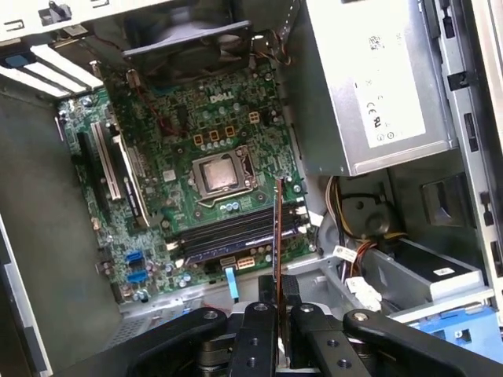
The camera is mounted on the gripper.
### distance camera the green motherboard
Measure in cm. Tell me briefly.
The camera depth at the green motherboard is 35.5 cm.

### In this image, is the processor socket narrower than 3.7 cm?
No

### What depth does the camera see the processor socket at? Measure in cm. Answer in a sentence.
Measured from the camera, the processor socket is 35.4 cm away.

